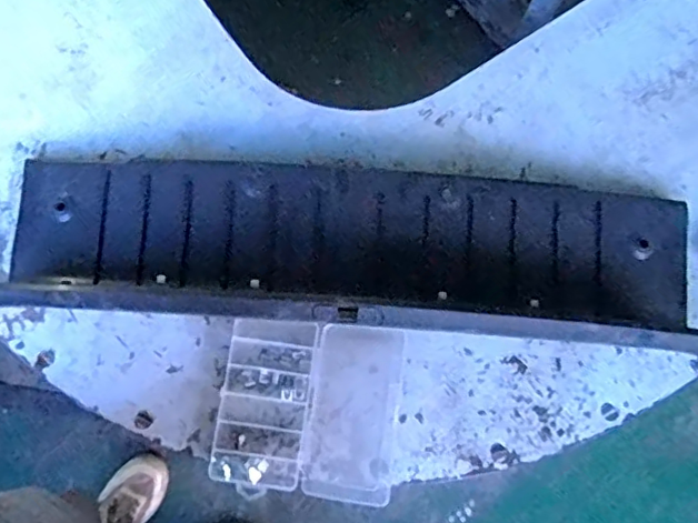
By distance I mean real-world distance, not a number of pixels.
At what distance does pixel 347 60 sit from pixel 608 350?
119.1 centimetres

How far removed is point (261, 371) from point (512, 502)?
752mm

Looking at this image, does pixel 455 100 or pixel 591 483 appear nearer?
pixel 455 100

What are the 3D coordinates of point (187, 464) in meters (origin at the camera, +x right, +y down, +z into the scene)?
(-0.317, 0.398, 1.207)

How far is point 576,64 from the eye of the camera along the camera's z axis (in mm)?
955

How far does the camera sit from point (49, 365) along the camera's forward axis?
0.756m

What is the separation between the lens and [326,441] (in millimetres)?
753

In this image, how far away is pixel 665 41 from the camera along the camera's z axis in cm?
97.7

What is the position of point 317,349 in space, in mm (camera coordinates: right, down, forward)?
(-39, 108, 769)

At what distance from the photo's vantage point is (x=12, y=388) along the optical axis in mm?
1226

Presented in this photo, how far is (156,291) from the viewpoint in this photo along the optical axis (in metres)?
0.705

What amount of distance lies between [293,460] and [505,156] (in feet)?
1.650

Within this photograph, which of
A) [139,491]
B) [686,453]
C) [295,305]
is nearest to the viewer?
[295,305]

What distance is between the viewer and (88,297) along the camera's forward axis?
70.7 centimetres

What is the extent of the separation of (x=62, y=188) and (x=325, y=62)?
1104 mm

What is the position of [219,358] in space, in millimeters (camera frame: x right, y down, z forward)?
(-162, 121, 774)

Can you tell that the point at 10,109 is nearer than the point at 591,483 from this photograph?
Yes

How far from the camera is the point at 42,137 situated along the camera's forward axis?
2.777 feet

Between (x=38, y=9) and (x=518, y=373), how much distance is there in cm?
85.2

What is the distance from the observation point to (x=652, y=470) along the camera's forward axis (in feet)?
4.243

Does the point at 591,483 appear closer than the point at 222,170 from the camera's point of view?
No

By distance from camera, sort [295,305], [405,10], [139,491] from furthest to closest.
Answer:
[405,10] > [139,491] > [295,305]

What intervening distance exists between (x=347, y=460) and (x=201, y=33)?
0.636 meters
